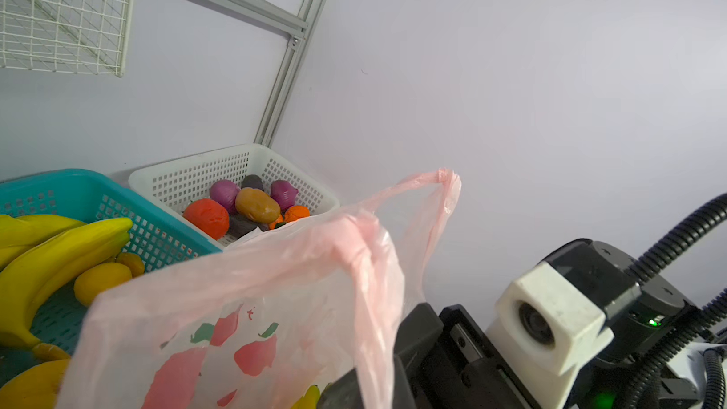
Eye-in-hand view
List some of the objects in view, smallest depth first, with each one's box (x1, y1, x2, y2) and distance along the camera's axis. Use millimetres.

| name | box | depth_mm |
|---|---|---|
| yellow lemon | [73, 263, 133, 307] | 377 |
| yellow lemon | [116, 251, 145, 277] | 424 |
| white plastic basket | [129, 144, 339, 248] | 545 |
| purple onion | [210, 179, 240, 214] | 615 |
| orange fruit | [285, 205, 311, 223] | 688 |
| purple onion | [270, 180, 299, 211] | 700 |

